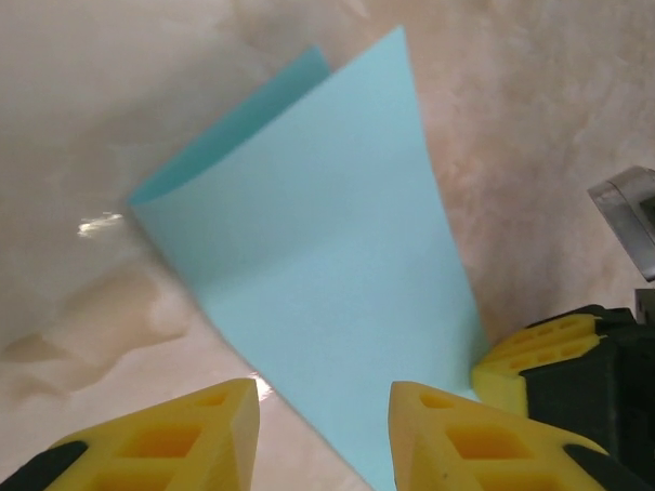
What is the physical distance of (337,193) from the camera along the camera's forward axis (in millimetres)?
163

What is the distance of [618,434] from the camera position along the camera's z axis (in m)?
0.165

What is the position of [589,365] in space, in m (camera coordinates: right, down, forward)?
(0.102, 0.046, 0.165)

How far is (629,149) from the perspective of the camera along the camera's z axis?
32.3 centimetres

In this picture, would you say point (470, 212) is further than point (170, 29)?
Yes

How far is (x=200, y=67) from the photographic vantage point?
12.9 centimetres

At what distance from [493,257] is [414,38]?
0.117 m

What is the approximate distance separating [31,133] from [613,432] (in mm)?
219

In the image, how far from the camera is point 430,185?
0.634 feet

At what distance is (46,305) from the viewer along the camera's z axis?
0.109 m

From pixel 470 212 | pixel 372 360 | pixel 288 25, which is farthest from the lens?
pixel 470 212

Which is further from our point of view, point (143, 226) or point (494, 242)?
point (494, 242)

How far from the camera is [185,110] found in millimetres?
127

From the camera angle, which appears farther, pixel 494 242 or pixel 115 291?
pixel 494 242

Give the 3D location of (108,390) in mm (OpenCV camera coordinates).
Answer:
(-63, 42, 120)

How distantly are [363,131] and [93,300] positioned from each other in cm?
11.2

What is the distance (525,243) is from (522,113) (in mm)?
73

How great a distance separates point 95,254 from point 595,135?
0.310m

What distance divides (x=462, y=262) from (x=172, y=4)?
163mm

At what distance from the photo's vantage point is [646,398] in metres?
0.161

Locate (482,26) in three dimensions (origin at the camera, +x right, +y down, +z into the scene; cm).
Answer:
(7.6, -10.7, 20.8)

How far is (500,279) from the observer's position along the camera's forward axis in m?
0.232

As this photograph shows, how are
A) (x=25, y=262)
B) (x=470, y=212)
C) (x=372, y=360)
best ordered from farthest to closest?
(x=470, y=212) → (x=372, y=360) → (x=25, y=262)
